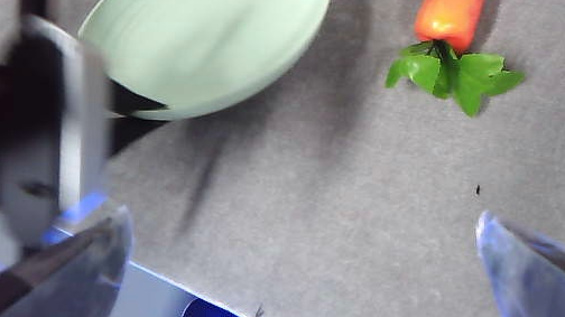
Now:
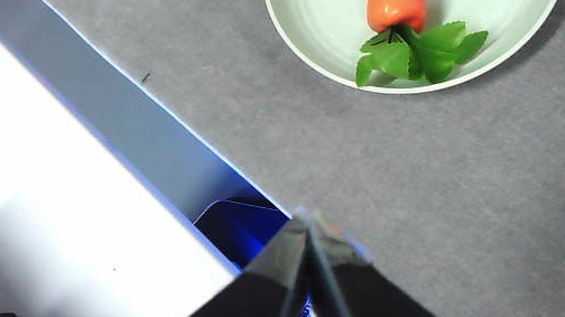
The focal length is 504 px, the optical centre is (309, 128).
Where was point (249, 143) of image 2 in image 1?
[133, 232]
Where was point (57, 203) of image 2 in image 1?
out of view
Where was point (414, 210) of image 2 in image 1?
[285, 242]
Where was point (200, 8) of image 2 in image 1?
hidden
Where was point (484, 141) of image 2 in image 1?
[326, 161]
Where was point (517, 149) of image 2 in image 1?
[353, 159]
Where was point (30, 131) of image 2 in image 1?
out of view
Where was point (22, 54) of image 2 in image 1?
out of view
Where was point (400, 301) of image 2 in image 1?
on the gripper
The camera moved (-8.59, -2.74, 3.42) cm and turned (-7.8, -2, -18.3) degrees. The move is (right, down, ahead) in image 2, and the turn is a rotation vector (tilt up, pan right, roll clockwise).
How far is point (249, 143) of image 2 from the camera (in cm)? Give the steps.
Match in image 1: (133, 232)
Lens distortion: small
Without the rotation = (133, 232) rotated by (7.8, 2, 18.3) degrees = (142, 106)
Disparity in x = 142 − 249 = -107 px
Pixels from centre = 142 − 309 = -167 px
Depth = (focal length × move right − pixels from centre × move ahead) / disparity = (504 × (-8.59) − (-167) × 3.42) / (-107) = (-4329.36 − (-571.14)) / (-107) = -3758.22 / (-107) = 35.1 cm
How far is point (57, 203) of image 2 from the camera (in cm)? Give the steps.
Match in image 1: out of view, so can't triangulate
Estimated depth ≈ 37.9 cm
